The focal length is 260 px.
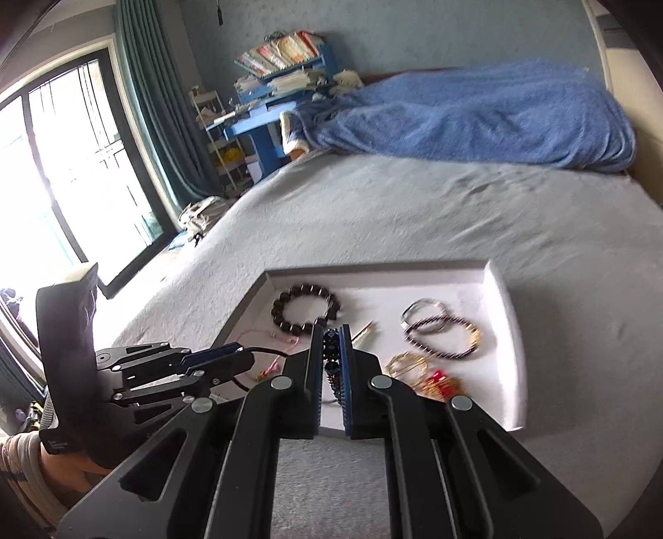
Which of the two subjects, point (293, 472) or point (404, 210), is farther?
point (404, 210)

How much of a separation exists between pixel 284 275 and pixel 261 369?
0.133 meters

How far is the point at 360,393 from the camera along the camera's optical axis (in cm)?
7.5

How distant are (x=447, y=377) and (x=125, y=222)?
2.229 metres

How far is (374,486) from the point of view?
138 mm

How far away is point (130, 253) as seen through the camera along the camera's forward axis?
1.622m

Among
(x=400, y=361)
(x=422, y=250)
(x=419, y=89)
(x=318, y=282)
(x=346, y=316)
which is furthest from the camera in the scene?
(x=419, y=89)

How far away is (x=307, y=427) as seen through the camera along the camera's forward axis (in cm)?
6.1

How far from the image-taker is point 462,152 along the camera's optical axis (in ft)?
2.184

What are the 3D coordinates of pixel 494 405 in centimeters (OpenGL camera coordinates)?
(13.7, -11.0, -15.6)

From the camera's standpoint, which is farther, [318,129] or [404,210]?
[318,129]

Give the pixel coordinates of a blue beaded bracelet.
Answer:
(332, 353)

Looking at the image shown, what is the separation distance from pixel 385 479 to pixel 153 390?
0.173 m

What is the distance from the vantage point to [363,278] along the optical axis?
306mm

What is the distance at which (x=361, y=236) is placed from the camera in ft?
1.391

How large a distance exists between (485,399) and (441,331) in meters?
0.085

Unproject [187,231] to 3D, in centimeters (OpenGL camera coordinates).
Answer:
(-97.8, 28.4, -156.6)

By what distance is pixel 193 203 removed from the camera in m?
1.721
